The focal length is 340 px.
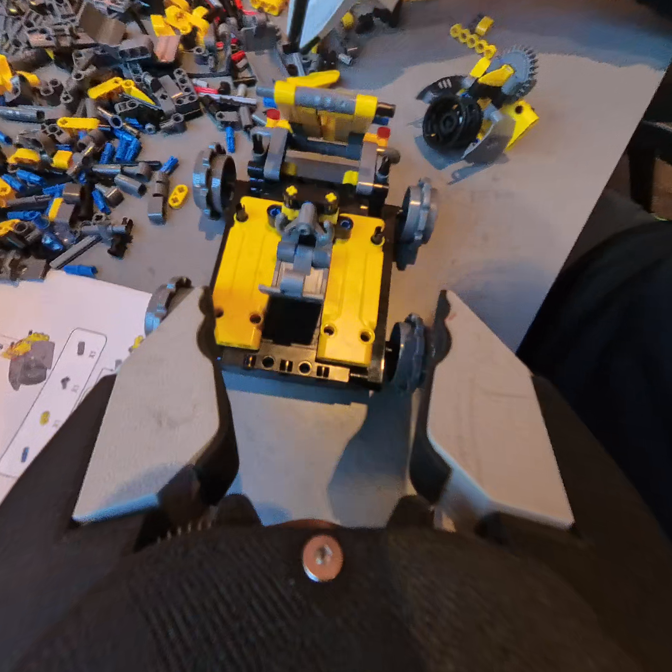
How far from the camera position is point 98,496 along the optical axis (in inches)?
2.42

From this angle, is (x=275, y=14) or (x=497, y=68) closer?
(x=497, y=68)

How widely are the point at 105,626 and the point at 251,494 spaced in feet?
0.411

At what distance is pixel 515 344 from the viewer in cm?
19.8

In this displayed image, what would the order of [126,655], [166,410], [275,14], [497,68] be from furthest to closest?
[275,14], [497,68], [166,410], [126,655]

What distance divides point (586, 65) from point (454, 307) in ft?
0.987

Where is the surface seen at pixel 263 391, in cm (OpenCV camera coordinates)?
(-3.8, 2.7, 17.7)

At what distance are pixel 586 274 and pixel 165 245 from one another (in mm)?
294

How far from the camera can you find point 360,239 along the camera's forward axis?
0.535 feet

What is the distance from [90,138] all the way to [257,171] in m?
0.115

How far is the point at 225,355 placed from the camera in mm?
151

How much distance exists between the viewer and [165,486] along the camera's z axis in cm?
6.3

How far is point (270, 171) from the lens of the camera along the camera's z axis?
6.39 inches

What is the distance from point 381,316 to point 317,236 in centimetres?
4.7

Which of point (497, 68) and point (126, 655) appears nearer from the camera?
point (126, 655)

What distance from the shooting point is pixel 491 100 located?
8.00 inches

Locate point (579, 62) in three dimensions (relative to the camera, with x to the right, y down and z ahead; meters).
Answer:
(0.193, -0.219, 0.267)

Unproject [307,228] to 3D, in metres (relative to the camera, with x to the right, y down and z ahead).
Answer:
(-0.012, -0.045, 0.140)

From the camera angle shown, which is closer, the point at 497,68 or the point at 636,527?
the point at 636,527

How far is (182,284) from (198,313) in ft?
0.197

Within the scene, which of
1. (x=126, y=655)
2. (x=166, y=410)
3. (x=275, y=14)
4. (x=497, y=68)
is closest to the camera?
(x=126, y=655)

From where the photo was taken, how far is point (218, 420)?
0.076 metres

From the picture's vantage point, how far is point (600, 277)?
0.248 meters
